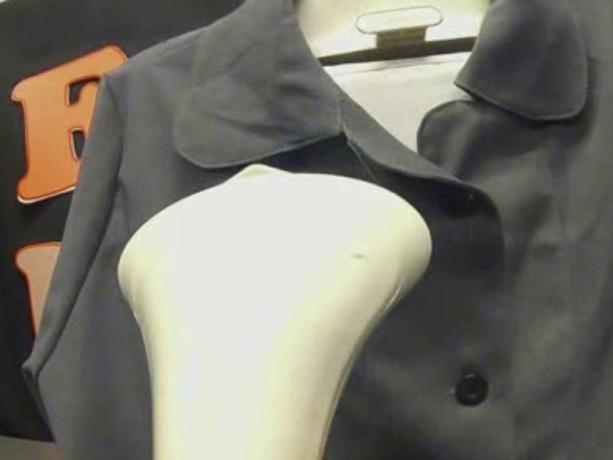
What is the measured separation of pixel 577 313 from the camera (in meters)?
0.214

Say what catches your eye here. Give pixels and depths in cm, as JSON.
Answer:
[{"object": "dark grey buttoned shirt", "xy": [566, 296], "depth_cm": 21.7}, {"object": "white garment steamer", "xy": [255, 345], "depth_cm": 11.5}]

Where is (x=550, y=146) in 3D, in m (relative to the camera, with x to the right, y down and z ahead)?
(0.123, -0.048, 0.237)

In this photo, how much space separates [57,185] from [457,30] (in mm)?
919

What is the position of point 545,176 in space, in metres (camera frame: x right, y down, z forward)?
(0.117, -0.031, 0.233)

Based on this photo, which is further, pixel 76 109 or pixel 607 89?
pixel 76 109

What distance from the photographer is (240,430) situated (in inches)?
4.09

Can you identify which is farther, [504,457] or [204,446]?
[504,457]

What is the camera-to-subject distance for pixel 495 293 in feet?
0.728

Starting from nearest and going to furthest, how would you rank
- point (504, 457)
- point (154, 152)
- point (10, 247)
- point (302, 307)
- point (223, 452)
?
point (223, 452) < point (302, 307) < point (504, 457) < point (154, 152) < point (10, 247)

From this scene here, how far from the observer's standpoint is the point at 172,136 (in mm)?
273

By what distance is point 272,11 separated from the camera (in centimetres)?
27.3

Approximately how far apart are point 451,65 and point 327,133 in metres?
0.086

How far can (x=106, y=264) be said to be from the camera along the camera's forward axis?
256 mm

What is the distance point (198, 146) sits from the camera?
0.871 ft

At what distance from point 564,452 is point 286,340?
17.4cm

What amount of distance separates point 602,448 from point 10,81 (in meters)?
1.272

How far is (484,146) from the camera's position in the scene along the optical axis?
23.8 centimetres
